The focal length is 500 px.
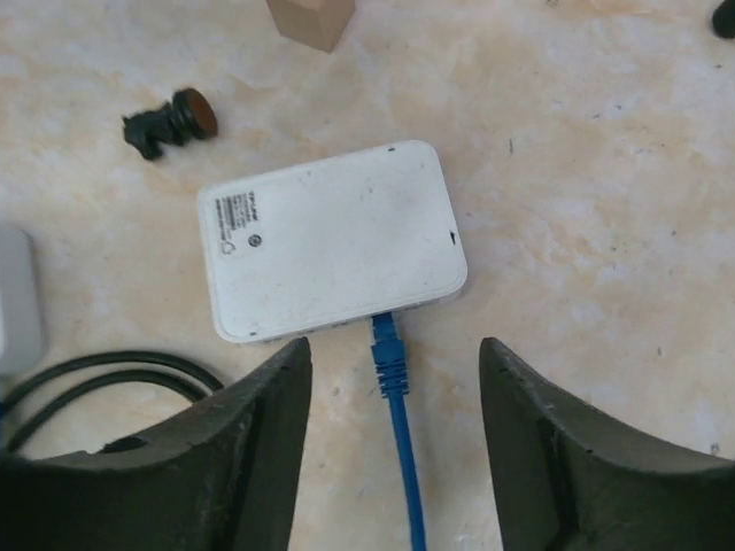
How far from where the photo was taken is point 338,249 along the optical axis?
203 mm

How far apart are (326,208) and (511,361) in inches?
4.51

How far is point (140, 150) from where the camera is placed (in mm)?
242

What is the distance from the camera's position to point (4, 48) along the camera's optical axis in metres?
0.272

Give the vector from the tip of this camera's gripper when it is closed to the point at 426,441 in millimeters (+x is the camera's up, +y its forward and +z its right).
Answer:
(-47, 55, 16)

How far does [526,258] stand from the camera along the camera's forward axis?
0.710 feet

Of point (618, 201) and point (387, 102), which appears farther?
point (387, 102)

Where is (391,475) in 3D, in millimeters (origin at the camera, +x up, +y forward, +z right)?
(-82, 202, 10)

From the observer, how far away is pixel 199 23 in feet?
0.864

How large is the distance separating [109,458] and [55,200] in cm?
22.7

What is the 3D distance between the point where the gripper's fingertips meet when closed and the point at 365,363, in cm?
6.8

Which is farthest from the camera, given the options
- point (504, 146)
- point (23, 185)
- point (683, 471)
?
point (23, 185)

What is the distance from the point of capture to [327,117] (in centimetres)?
24.3

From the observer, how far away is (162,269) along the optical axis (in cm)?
23.4

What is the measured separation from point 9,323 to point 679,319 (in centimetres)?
28.0

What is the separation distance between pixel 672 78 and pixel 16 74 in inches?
12.92

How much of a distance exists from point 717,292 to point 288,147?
0.205 m

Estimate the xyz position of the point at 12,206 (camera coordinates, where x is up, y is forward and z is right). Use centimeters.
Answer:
(3.3, 25.0, -16.8)

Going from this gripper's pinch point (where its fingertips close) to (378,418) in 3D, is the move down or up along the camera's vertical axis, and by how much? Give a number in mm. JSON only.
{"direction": "down", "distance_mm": 38}

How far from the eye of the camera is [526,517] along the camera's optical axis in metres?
0.090

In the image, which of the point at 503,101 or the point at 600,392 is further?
the point at 503,101

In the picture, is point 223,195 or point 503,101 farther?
point 503,101

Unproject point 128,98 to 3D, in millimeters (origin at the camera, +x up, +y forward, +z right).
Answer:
(88, 257, -118)

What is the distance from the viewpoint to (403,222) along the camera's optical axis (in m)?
0.203

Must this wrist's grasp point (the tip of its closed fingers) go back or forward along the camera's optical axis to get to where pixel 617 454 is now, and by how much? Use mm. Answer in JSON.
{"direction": "back", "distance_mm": 84}

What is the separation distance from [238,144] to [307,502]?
16.5cm

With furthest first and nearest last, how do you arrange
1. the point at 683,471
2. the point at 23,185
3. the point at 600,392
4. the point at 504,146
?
the point at 23,185
the point at 504,146
the point at 600,392
the point at 683,471
